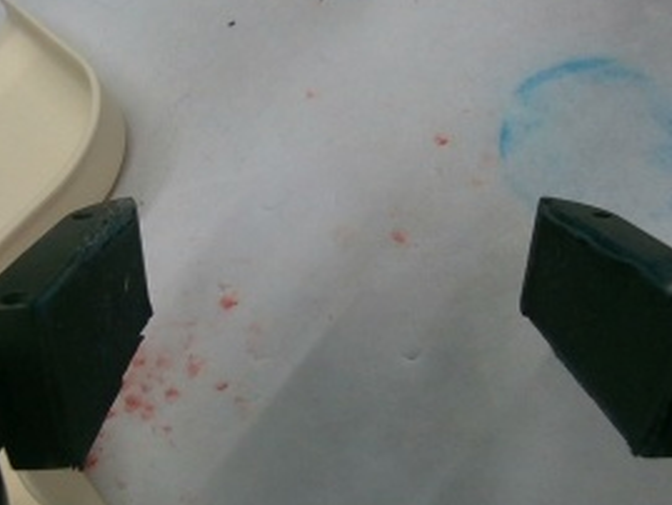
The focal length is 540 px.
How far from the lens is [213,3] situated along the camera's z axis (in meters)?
0.184

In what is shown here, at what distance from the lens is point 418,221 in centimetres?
13.5

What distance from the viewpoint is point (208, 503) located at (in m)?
0.117

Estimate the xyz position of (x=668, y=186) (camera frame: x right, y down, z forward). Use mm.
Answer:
(75, -15, 126)

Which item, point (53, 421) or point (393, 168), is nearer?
point (53, 421)

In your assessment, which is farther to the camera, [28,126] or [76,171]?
[28,126]

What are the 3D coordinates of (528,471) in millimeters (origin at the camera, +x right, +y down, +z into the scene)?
(38, 43, 108)

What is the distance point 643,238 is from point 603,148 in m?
0.060

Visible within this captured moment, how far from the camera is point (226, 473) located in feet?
0.391

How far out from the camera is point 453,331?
122mm

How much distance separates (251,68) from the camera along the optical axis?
16.8 centimetres

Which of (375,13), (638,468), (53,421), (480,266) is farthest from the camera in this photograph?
(375,13)

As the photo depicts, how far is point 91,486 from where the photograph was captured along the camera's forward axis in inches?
4.80

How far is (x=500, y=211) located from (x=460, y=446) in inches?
2.17

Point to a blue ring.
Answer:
(605, 138)

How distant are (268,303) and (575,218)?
7.4cm

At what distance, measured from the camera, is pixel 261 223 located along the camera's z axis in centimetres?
14.4
